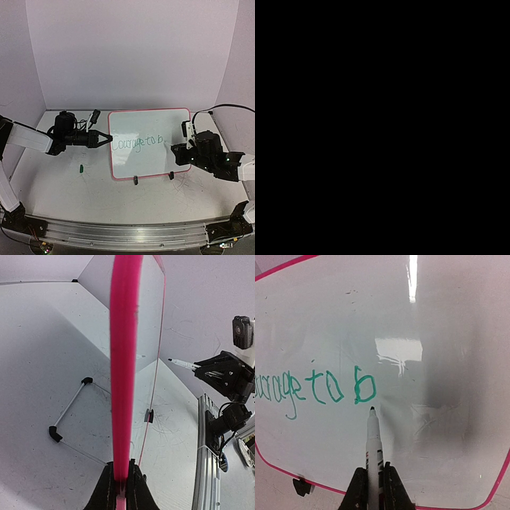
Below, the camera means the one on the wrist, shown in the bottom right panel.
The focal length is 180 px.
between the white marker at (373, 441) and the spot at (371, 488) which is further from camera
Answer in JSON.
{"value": "white marker at (373, 441)"}
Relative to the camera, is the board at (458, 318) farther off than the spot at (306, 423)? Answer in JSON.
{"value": false}
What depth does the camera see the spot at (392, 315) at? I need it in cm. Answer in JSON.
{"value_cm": 13}
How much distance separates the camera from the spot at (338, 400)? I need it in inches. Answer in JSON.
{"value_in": 7}
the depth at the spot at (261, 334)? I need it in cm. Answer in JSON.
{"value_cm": 17}
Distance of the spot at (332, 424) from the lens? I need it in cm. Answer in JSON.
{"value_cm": 18}
